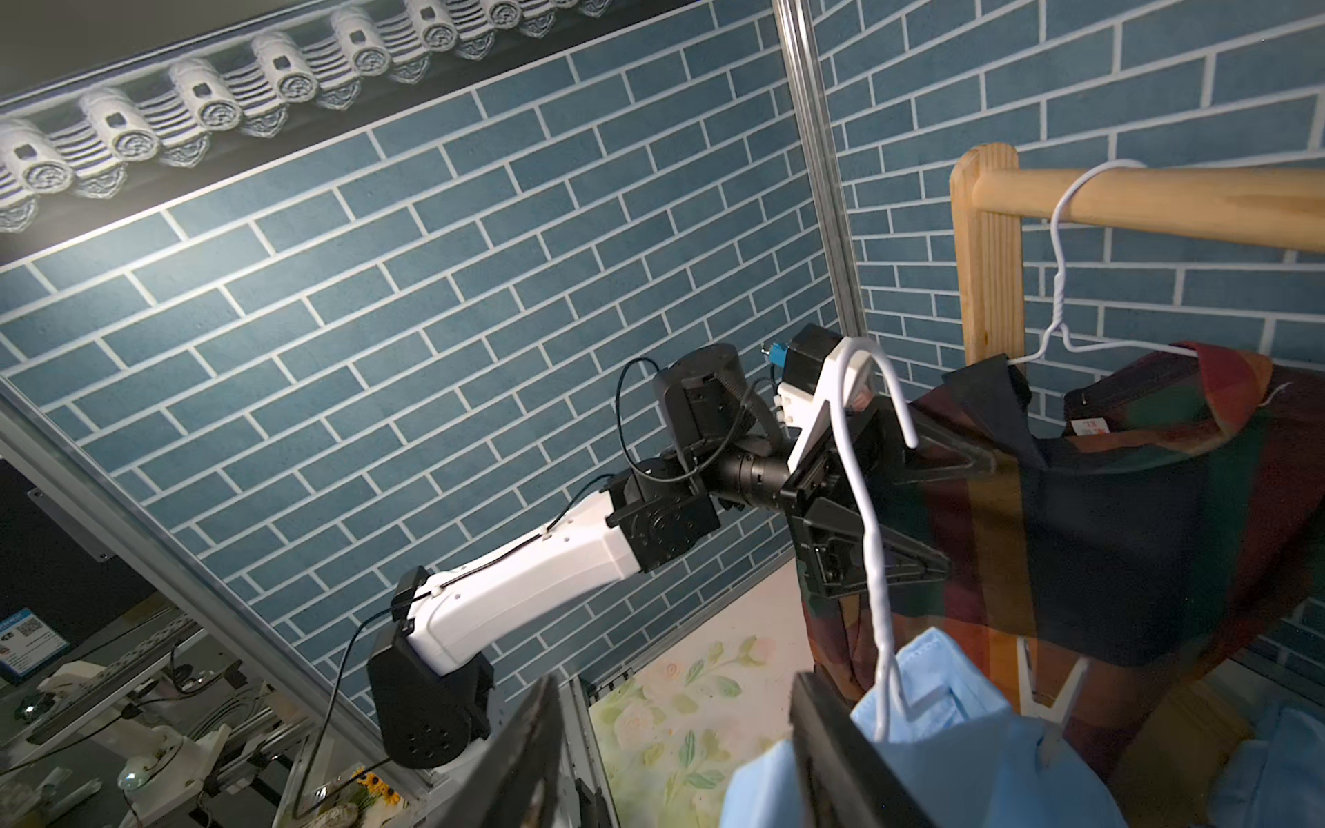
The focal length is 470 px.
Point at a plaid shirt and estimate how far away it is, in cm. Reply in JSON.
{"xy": [1134, 544], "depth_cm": 33.1}
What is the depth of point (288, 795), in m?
0.855
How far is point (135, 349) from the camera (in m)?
0.497
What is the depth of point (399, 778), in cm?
75.0
